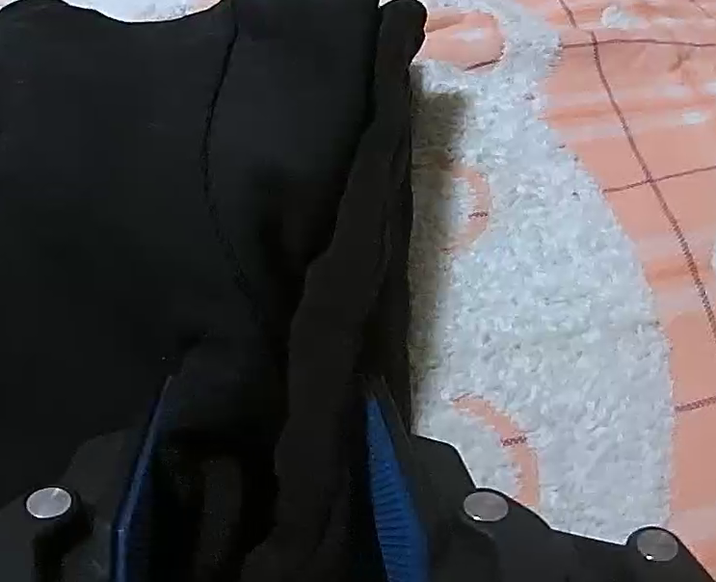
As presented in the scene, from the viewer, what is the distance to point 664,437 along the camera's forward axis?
0.403 ft

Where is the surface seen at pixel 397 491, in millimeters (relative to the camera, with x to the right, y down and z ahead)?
(7, 31, 88)

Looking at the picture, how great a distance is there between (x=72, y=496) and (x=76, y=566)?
0.037ft

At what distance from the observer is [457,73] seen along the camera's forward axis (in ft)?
0.716

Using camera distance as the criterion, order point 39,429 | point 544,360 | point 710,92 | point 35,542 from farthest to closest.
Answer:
point 710,92, point 544,360, point 39,429, point 35,542

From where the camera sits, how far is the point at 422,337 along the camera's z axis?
5.95 inches

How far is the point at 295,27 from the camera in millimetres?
168

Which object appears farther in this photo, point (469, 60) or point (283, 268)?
point (469, 60)

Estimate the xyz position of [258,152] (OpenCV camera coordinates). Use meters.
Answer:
(-0.024, -0.033, 0.138)

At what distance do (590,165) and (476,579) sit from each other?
5.75 inches

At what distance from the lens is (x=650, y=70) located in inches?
8.09

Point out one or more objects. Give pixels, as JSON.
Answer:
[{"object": "garment", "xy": [99, 211]}]

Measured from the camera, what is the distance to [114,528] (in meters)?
0.071

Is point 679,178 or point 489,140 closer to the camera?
point 679,178

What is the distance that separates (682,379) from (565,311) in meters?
0.036

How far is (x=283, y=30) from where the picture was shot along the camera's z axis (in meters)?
0.168

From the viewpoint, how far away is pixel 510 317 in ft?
0.492
